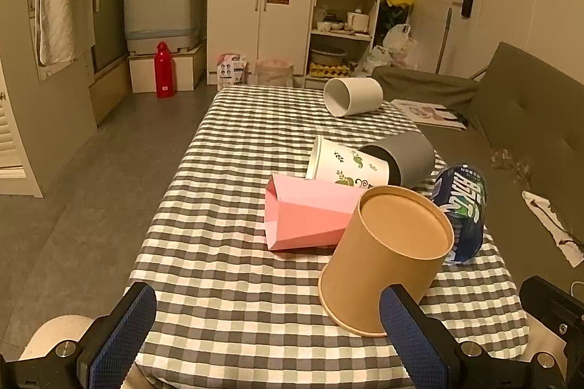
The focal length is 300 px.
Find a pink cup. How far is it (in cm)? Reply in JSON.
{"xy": [308, 217], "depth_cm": 24.4}
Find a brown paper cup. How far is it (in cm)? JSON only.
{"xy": [387, 255], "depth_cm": 16.9}
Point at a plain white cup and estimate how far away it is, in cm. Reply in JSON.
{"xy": [352, 96], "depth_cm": 48.6}
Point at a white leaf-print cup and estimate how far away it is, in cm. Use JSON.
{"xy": [347, 164], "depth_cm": 29.2}
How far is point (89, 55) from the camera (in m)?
1.302
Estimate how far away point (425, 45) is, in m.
1.678
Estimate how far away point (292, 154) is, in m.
0.408
